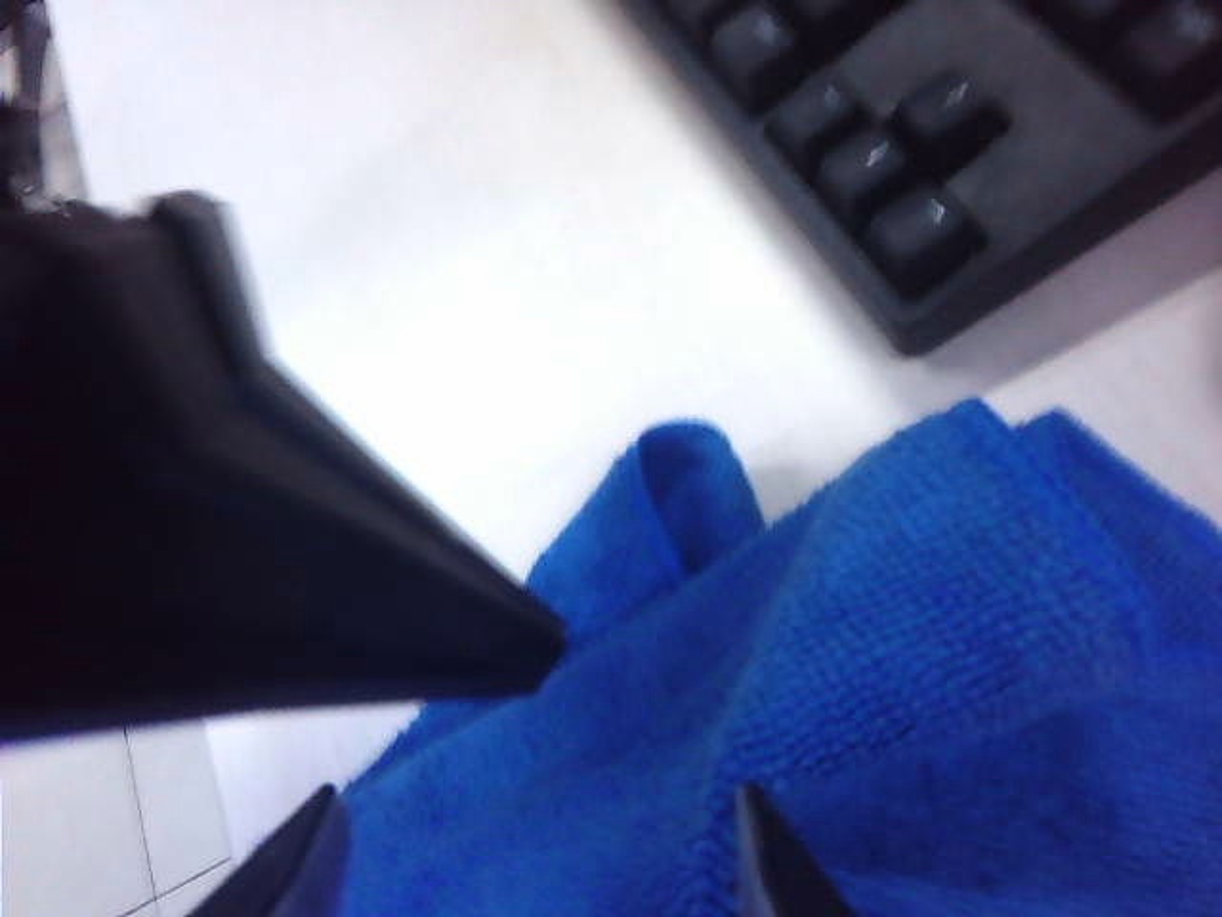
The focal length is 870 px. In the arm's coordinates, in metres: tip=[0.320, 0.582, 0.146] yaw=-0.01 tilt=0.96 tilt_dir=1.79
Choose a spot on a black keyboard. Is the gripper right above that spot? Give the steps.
Black keyboard: at (951, 144)
Spot straight below the gripper: (729, 798)
Error right in the picture ≈ 0.057 m
Error up in the picture ≈ 0.129 m
Picture right, in the arm's axes = (cos(yaw), sin(yaw)) = (cos(-0.01), sin(-0.01)) = (1.000, -0.010)
Picture up, in the arm's axes = (-sin(yaw), cos(yaw)) = (0.010, 1.000)
Move = error right × picture right + error up × picture up = 0.057 × (1.000, -0.010) + 0.129 × (0.010, 1.000) = (0.058, 0.128) m
Goal = tip + move = (0.320, 0.582) + (0.058, 0.128) = (0.378, 0.710) m
Length of the move = √(0.058² + 0.128²) = 0.141 m
Lined up (within 0.02 m)? 0.141 ≥ 0.02, so no
